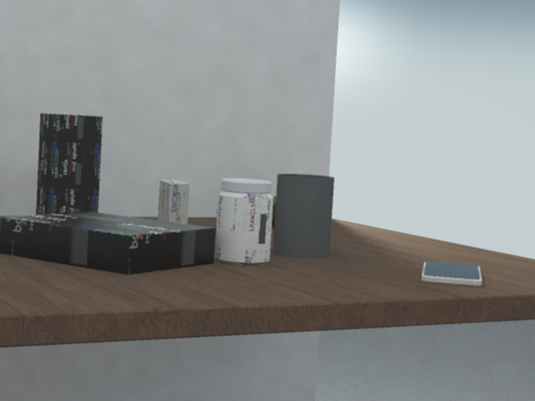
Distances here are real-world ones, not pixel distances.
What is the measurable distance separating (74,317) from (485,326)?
4894mm

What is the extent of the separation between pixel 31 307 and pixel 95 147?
0.68m

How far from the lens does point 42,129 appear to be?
5.602 feet

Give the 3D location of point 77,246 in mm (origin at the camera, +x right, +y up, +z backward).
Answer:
(-223, -53, -1354)

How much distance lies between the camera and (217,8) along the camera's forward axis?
2062mm

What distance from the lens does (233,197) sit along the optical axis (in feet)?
4.70

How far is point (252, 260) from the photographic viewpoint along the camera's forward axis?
1438 millimetres

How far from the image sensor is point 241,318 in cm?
115.4

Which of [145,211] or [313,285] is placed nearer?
[313,285]

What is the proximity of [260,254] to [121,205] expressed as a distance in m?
0.62

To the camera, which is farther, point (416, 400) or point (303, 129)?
point (416, 400)

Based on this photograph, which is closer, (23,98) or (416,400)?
(23,98)

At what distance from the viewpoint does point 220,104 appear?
208.3 centimetres

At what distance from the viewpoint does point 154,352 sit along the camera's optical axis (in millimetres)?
2066

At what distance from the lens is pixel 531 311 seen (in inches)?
53.00

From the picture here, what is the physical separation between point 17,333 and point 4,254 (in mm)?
399

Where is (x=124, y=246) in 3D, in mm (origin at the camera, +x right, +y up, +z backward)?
(-163, -53, -1314)
